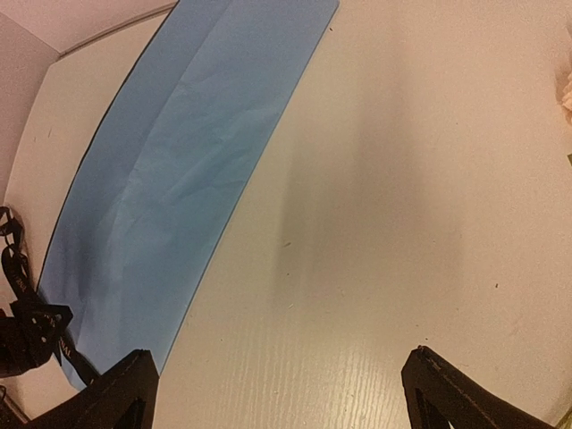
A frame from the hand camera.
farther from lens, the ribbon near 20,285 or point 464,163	the ribbon near 20,285
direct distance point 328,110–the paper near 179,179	16.0 cm
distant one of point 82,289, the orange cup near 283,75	not in the image
